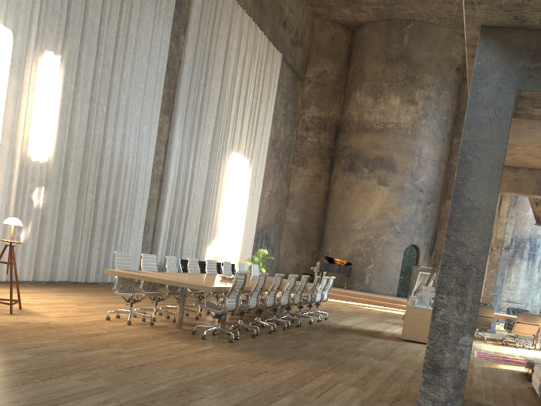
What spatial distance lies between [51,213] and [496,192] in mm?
9736

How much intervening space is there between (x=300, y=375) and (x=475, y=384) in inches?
111

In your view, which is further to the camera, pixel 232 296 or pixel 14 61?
pixel 14 61

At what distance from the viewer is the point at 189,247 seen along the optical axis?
20221 mm

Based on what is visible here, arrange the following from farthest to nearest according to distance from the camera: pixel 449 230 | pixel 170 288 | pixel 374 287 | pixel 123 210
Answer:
pixel 374 287 → pixel 123 210 → pixel 170 288 → pixel 449 230

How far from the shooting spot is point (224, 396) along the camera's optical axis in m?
5.90

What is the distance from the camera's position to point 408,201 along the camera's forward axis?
2817 cm

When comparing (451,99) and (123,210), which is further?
(451,99)

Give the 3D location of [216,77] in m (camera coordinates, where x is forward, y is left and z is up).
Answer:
(20.71, 1.59, 3.61)

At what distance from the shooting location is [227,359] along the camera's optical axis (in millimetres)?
7915

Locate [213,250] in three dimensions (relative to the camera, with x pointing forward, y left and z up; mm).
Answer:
(21994, 1841, -1553)

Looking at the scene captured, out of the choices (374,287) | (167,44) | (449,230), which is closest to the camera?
(449,230)

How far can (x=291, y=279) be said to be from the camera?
481 inches

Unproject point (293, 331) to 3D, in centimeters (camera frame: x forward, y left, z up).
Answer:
(1195, -41, -231)

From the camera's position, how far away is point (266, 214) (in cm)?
2725

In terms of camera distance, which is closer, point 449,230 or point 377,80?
point 449,230

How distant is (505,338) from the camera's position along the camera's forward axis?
18256mm

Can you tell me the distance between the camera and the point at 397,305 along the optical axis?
25.0 m

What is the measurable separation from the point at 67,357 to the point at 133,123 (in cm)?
1047

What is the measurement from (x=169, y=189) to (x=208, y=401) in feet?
43.7

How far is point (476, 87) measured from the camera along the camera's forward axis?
22.5 ft

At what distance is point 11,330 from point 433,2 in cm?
2277

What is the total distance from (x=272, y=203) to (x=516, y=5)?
21.7 meters
